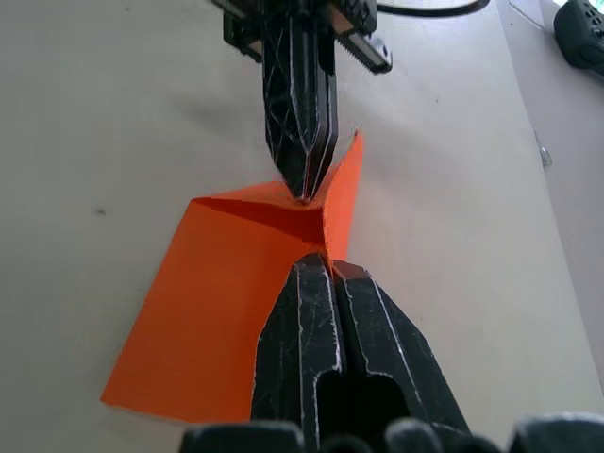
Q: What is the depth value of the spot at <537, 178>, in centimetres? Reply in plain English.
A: From the viewpoint of this photo, the spot at <537, 178> is 31.6 centimetres away.
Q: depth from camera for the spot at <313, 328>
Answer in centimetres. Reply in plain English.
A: The spot at <313, 328> is at a depth of 6.4 centimetres.
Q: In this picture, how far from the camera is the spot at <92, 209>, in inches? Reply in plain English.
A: The spot at <92, 209> is at a depth of 5.7 inches.
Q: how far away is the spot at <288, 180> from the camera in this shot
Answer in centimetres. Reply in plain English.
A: From the viewpoint of this photo, the spot at <288, 180> is 14.6 centimetres away.
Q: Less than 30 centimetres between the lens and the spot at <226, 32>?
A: yes
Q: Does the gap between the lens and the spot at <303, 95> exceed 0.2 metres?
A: no
